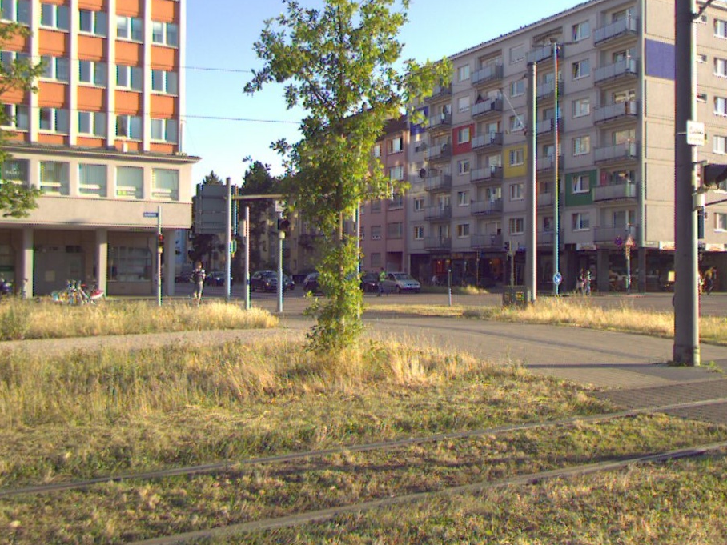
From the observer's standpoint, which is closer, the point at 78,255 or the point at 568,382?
the point at 568,382

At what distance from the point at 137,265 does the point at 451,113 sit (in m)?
33.9

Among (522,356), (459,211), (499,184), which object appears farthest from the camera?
(459,211)

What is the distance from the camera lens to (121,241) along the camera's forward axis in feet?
173

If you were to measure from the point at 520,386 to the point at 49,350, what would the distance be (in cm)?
734

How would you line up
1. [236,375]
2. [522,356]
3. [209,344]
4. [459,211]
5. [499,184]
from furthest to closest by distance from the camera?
[459,211], [499,184], [209,344], [522,356], [236,375]

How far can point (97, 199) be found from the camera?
148 feet

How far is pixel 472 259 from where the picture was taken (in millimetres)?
63913

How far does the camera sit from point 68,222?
50.4 meters

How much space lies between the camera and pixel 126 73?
5078cm

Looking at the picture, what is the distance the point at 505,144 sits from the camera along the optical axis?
66951 millimetres

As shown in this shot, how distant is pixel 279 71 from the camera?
33.0 ft

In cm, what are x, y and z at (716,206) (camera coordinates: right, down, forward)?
(2644, -482, 5872)

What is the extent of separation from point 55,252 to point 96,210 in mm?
7144

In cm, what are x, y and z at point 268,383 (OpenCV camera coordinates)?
(-111, 125, 924)

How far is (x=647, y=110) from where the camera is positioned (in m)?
55.0

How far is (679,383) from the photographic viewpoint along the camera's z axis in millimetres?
9801

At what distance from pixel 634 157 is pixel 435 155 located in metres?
24.7

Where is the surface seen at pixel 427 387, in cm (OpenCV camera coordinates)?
(77, 132, 940)

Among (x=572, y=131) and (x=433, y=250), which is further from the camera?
(x=433, y=250)

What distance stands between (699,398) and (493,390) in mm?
2313

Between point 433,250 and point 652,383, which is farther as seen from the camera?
point 433,250

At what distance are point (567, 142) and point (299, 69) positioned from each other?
5382 centimetres
